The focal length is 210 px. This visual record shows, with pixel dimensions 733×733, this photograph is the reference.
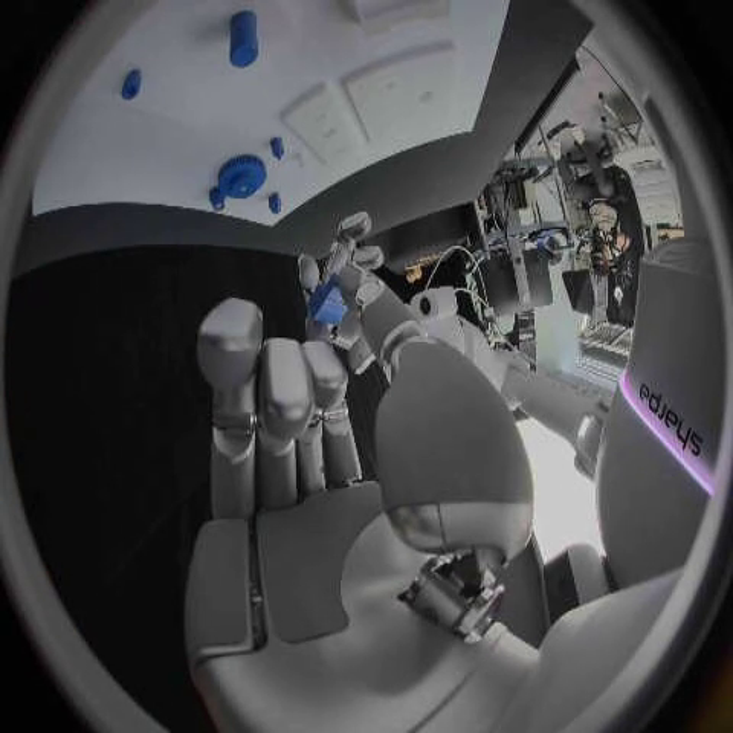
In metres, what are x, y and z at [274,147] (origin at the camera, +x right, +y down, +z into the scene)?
(-0.092, -0.185, 0.158)

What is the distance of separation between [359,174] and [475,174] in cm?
29.3

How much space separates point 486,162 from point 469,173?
0.162 ft

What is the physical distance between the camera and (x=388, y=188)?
36.8 cm

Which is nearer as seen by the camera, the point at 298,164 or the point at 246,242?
the point at 298,164

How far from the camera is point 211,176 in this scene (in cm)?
16.0

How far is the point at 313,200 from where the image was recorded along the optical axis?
32.8cm

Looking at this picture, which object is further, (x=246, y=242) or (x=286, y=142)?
(x=246, y=242)

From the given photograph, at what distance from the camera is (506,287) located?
100.3 centimetres

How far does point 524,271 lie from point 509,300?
0.169 m

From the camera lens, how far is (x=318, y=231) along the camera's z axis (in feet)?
1.553

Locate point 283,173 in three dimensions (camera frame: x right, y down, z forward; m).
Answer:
(-0.106, -0.209, 0.220)

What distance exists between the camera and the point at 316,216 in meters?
0.395

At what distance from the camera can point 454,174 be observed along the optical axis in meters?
0.350

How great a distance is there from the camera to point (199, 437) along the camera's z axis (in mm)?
483

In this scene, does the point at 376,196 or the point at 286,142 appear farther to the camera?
the point at 376,196

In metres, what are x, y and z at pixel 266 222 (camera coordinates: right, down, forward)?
(-0.176, -0.214, 0.322)

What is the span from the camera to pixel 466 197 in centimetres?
49.1

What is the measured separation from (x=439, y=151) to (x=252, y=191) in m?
0.303

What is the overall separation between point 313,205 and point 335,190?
51 millimetres

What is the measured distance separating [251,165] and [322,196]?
0.179 meters
